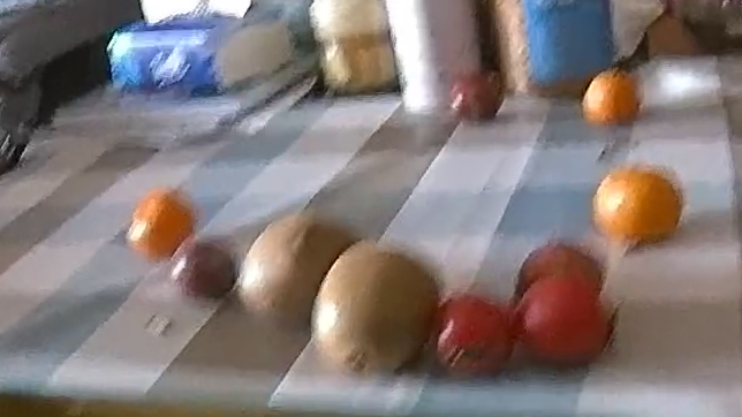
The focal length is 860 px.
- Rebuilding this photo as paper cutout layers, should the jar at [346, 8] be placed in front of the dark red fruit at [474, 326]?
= no
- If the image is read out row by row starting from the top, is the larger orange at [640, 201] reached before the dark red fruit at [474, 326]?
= yes
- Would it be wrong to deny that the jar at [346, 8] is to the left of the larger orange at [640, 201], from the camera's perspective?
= yes
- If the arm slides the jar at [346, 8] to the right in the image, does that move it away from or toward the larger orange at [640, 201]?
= toward
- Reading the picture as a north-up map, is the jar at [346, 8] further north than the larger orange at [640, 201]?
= yes
